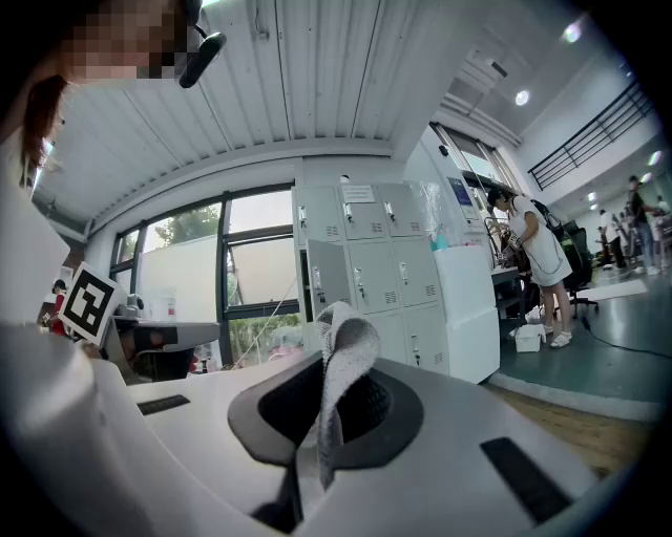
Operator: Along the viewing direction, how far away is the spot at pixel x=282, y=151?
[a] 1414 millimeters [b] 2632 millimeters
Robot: [a]
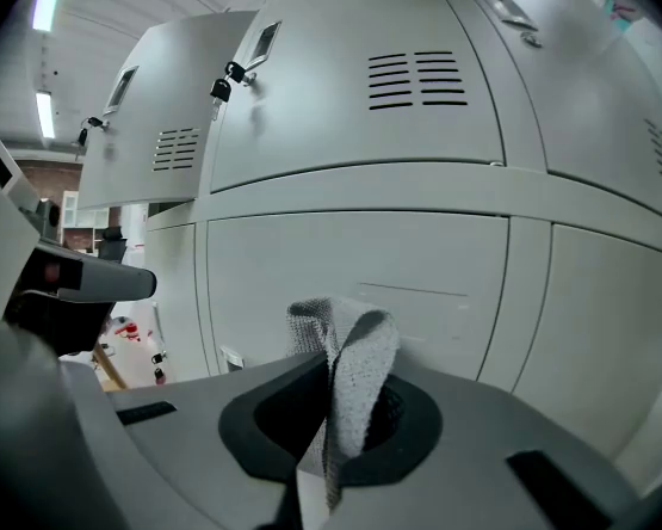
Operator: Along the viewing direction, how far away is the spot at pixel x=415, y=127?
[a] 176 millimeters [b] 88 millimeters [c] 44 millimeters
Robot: [b]
